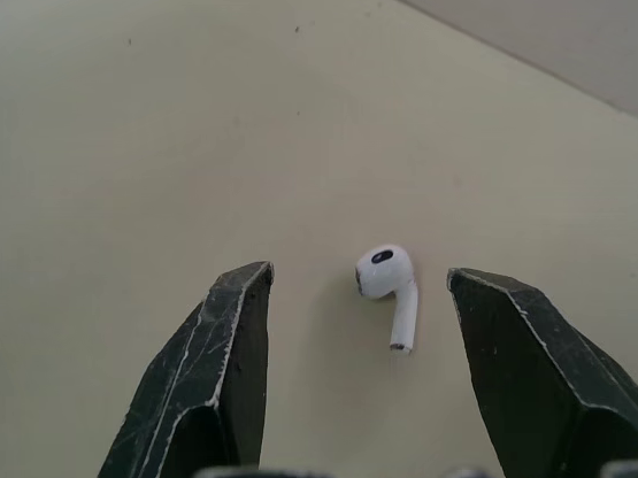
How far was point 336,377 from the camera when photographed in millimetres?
96

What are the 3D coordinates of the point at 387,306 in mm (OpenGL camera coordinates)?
(17, -17, -113)

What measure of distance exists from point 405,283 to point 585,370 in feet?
0.186

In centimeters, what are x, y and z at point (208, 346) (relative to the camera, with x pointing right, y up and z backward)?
(-1.6, -1.6, -6.6)

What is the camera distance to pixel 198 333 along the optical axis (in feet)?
0.225

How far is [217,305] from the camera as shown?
7.4cm

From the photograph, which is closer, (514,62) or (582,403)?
(582,403)

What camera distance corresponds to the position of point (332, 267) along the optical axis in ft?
0.390

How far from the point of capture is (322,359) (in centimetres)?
10.0

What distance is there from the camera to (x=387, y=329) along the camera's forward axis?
0.355 feet

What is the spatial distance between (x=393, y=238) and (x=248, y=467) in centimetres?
7.4

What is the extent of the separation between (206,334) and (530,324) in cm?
4.9

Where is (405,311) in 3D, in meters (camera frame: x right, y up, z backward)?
(0.021, -0.018, -0.111)

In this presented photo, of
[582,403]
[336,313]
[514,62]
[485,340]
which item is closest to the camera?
[582,403]

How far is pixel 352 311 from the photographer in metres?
0.111

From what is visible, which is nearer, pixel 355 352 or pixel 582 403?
pixel 582 403

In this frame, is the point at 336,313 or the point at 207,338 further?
the point at 336,313

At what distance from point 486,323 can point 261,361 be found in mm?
40

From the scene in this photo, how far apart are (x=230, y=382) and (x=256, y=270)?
27 mm

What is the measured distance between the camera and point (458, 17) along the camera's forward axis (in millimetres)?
168

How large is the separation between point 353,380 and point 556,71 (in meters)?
0.130

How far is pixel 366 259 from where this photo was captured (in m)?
0.118

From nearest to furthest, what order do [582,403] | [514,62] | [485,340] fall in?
1. [582,403]
2. [485,340]
3. [514,62]
